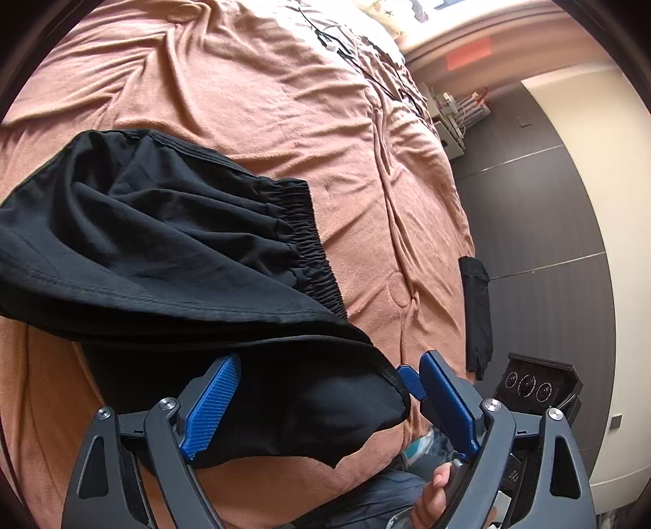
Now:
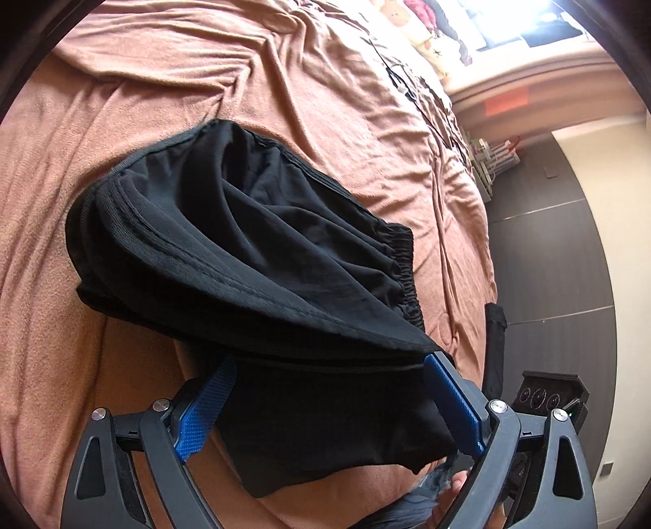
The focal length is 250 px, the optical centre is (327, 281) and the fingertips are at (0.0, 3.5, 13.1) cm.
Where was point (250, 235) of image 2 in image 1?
[103, 228]
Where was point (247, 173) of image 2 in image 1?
[119, 170]
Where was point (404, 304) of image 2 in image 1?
[300, 268]
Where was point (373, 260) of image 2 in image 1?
[247, 224]
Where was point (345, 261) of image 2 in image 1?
[204, 230]
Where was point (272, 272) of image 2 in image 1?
[124, 256]
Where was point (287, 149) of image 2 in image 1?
[164, 133]
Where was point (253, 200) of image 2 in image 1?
[106, 195]
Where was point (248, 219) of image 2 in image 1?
[100, 213]
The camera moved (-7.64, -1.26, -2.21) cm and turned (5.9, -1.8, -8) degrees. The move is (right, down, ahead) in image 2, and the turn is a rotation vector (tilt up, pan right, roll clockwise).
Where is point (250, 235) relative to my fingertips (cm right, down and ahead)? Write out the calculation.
In image 1: (103, 228)
Lens distortion: too large to triangulate
Depth by eye ~ 12.2 cm
Right of the camera ~ -3.9 cm
Down from the camera ~ -2.3 cm
From the fingertips = (right, down, depth) - fingertips = (-3.9, -2.3, 12.2) - (0.0, 3.5, 13.1) = (-3.9, -5.8, -0.9) cm
If I closed now, would that point be between the fingertips? no
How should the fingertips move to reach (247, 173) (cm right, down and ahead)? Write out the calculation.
In image 1: (119, 170)
Lens distortion: too large to triangulate
Depth by eye ~ 14.5 cm
Right of the camera ~ -5.1 cm
Down from the camera ~ -6.9 cm
From the fingertips = (right, down, depth) - fingertips = (-5.1, -6.9, 14.5) - (0.0, 3.5, 13.1) = (-5.1, -10.4, 1.4) cm
If I closed now, would that point be between the fingertips? no
